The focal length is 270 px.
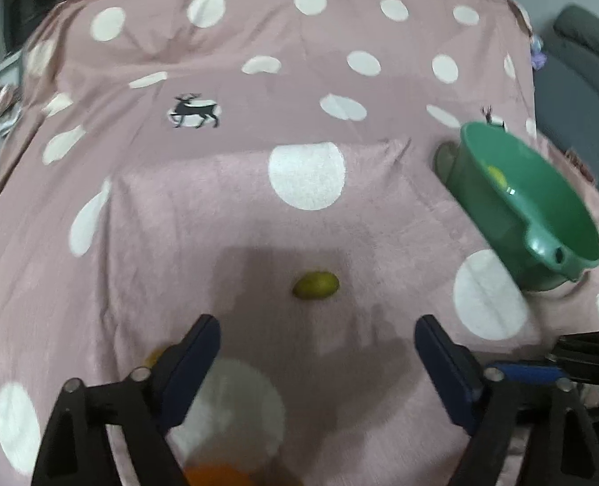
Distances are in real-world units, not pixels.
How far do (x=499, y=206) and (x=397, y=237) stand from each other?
0.09 m

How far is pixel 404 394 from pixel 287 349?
7.9cm

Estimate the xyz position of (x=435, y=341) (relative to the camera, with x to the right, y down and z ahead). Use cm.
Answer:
(5.1, 3.8, 9.0)

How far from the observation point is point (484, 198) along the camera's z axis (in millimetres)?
182

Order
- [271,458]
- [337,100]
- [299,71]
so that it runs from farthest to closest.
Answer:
[299,71], [337,100], [271,458]

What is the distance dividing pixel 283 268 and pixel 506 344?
173 millimetres

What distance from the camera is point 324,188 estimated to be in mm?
230

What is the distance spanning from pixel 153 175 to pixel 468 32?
71.9 cm

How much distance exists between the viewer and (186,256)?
0.584ft

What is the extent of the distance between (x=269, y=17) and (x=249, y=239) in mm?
462

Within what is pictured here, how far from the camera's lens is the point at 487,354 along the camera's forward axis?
0.486ft

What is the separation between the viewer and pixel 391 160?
0.25 metres

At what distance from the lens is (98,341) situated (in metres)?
0.11

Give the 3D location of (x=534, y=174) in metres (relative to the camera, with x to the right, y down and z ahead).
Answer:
(0.310, -0.094, 0.255)

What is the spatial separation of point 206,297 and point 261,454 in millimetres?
102

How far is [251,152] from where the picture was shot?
214 millimetres

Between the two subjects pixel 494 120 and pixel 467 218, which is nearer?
pixel 467 218

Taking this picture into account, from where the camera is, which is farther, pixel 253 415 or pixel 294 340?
pixel 294 340

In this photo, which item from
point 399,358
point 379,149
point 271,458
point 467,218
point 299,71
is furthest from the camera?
point 299,71

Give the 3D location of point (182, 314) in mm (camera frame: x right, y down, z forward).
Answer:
(-74, 44, 156)

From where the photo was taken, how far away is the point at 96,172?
21.5 centimetres

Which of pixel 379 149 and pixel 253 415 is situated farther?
pixel 379 149

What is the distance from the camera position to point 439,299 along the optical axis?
17.8 cm
